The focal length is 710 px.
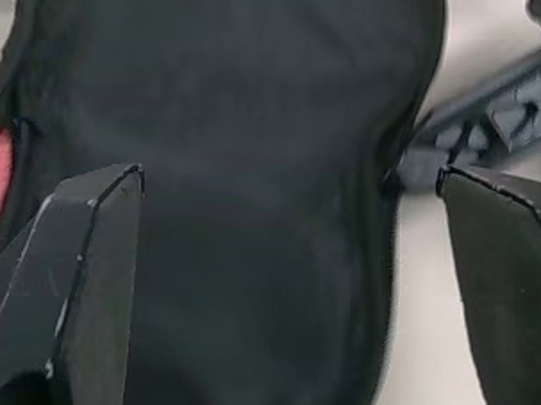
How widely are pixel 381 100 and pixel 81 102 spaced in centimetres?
10.6

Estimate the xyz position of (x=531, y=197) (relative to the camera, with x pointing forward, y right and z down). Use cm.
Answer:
(8.5, 3.1, -0.1)

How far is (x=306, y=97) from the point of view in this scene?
0.253m

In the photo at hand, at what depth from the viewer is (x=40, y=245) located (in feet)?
0.237

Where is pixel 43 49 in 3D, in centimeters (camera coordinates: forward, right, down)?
(25.1, -8.3, -5.6)

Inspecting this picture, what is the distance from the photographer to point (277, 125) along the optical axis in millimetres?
244

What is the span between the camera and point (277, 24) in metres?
0.273

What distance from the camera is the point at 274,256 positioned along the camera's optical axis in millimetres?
215

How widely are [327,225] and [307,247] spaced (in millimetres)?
10

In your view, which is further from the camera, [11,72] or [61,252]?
[11,72]

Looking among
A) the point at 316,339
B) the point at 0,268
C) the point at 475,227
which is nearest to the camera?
the point at 0,268

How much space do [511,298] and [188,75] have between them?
0.614 ft

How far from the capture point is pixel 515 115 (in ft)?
0.684

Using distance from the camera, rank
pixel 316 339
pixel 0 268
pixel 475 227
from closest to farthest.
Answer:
pixel 0 268, pixel 475 227, pixel 316 339

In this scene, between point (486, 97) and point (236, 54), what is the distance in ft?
0.318

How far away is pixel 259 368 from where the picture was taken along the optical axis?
193 millimetres

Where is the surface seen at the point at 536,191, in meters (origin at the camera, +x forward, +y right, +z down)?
(0.087, 0.032, -0.001)

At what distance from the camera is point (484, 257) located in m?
0.094

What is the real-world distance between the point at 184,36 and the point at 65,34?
0.148 feet

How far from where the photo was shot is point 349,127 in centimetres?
24.6

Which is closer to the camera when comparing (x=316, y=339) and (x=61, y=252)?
(x=61, y=252)

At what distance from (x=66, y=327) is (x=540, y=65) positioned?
176 mm
